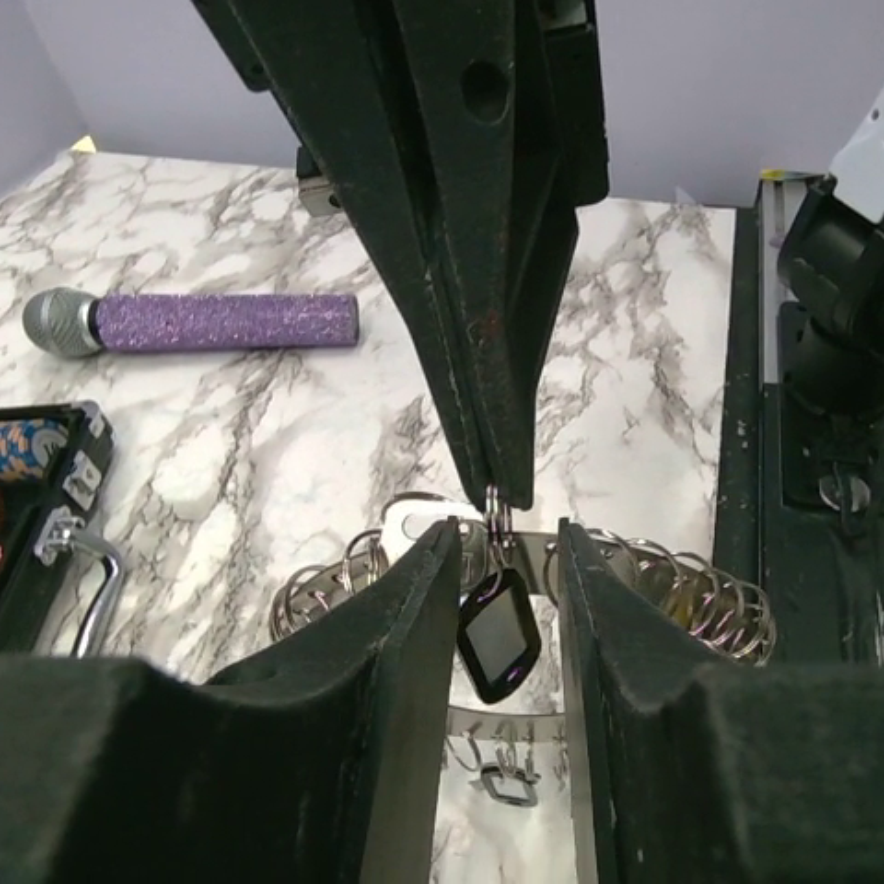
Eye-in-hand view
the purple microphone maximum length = 0.24 m.
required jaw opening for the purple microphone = 0.04 m.
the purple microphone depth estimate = 0.52 m.
